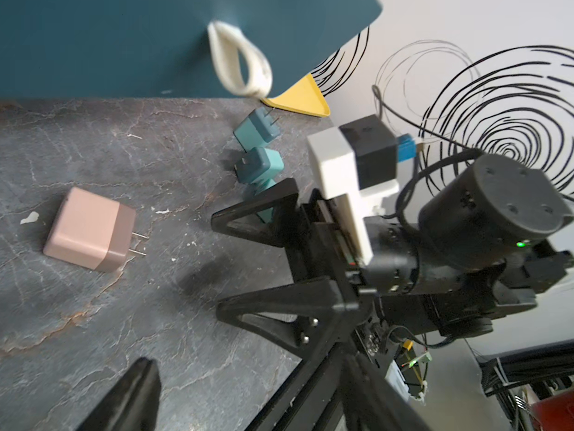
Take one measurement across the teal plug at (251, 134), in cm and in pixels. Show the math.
True size ≈ 5.1 cm
Edges: (240, 143), (272, 118)
Size in pixels = √((272 − 240)² + (143 − 118)²) = 41 px
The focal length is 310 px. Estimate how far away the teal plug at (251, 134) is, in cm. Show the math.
Depth = focal length × true size ÷ size in pixels = 310 × 5.1 ÷ 41 = 38.6 cm
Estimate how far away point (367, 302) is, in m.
0.20
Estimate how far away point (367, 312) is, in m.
0.21
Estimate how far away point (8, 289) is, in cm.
17.6
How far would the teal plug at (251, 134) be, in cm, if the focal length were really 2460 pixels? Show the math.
Depth = focal length × true size ÷ size in pixels = 2460 × 5.1 ÷ 41 = 306.0 cm
